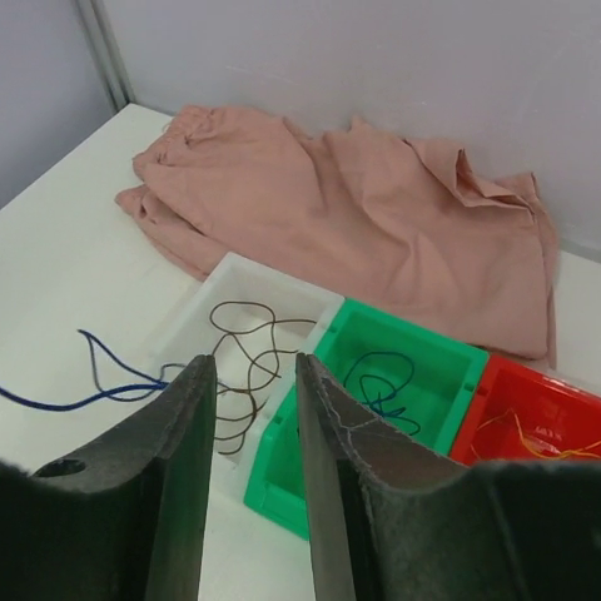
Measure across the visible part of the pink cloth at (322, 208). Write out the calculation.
Actual size ≈ 47.2 cm
Edges: (134, 162), (555, 266)
Size in the image = √((555 − 134)² + (266 − 162)²) = 434 px
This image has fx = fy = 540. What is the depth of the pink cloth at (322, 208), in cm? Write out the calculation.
Depth = focal length × actual size / size in the image = 540 × 47.2 / 434 = 58.7 cm
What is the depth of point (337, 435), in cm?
8.7
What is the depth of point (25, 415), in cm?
51.5
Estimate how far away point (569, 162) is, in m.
0.521
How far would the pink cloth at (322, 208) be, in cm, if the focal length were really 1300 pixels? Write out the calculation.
Depth = focal length × actual size / size in the image = 1300 × 47.2 / 434 = 141.4 cm
